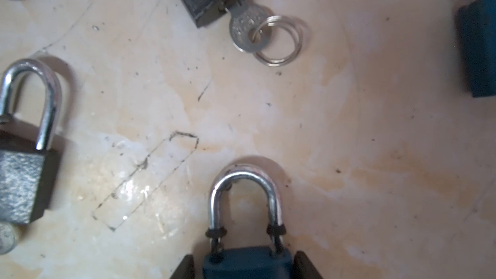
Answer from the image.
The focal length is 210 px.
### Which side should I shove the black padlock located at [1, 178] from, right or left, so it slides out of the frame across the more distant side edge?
left

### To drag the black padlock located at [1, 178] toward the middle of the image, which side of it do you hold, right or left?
right

